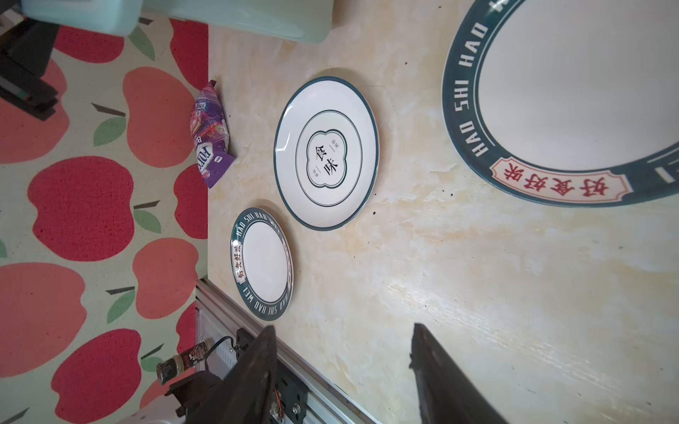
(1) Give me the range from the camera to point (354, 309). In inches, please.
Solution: 12.1 inches
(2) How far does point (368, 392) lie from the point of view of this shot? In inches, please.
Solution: 11.9 inches
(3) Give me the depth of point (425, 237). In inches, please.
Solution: 9.7 inches
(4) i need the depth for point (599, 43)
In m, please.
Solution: 0.165 meters
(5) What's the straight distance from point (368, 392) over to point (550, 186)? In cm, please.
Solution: 29.4 centimeters
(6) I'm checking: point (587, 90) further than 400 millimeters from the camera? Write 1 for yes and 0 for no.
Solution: 0
